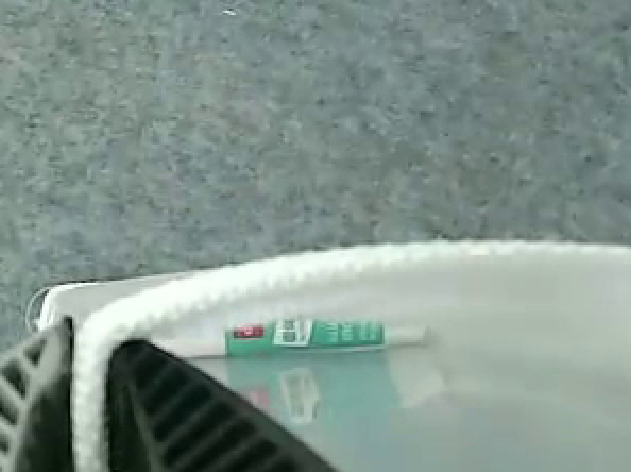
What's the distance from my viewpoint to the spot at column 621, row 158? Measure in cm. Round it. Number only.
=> 36
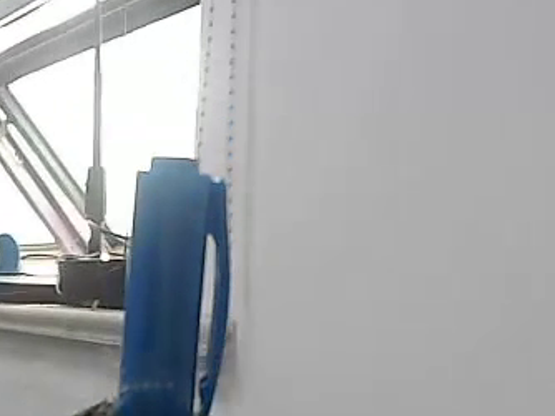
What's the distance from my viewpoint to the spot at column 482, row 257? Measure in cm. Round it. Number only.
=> 52
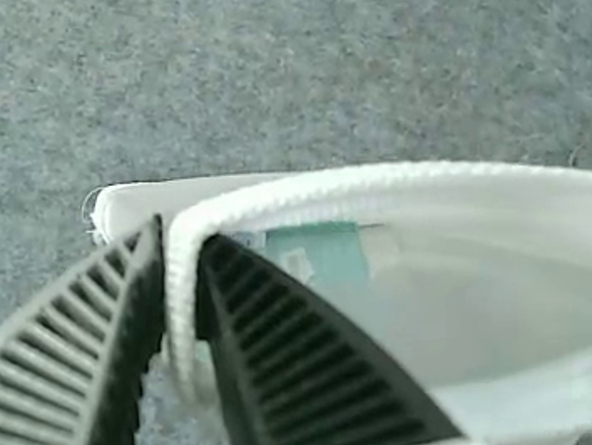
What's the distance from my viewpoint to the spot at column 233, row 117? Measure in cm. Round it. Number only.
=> 33
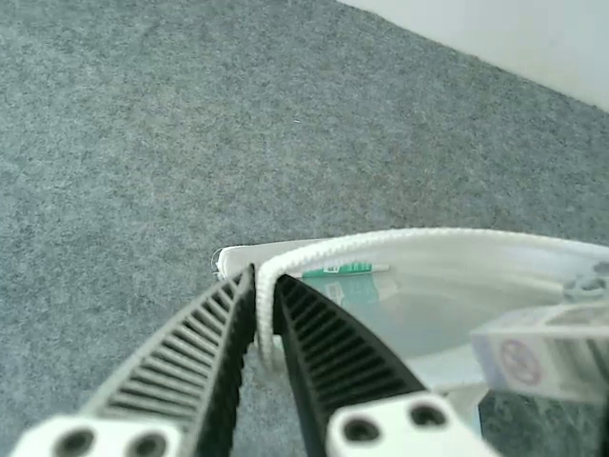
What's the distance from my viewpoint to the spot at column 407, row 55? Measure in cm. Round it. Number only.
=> 41
